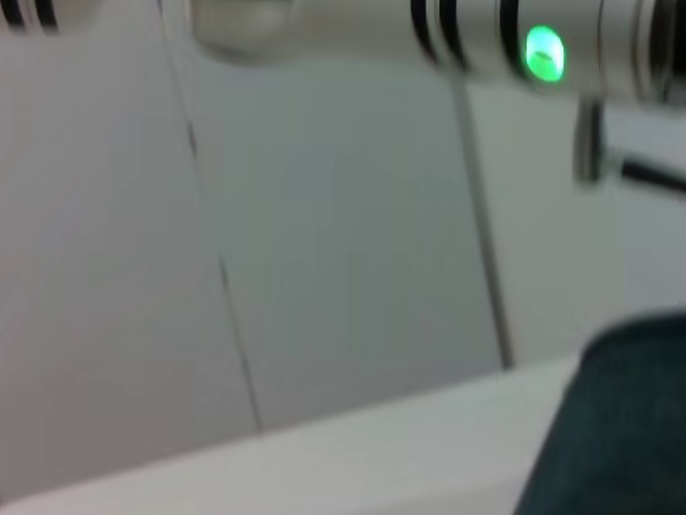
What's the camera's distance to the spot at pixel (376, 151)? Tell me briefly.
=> From the lens, the spot at pixel (376, 151) is about 51.8 inches away.
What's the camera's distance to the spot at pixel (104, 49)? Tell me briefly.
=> From the lens, the spot at pixel (104, 49) is about 49.8 inches away.
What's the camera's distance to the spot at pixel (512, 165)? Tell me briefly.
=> From the lens, the spot at pixel (512, 165) is about 45.5 inches away.
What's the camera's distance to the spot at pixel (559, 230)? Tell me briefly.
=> From the lens, the spot at pixel (559, 230) is about 42.1 inches away.
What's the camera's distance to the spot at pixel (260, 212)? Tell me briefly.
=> From the lens, the spot at pixel (260, 212) is about 52.3 inches away.
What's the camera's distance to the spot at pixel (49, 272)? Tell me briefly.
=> From the lens, the spot at pixel (49, 272) is about 53.0 inches away.
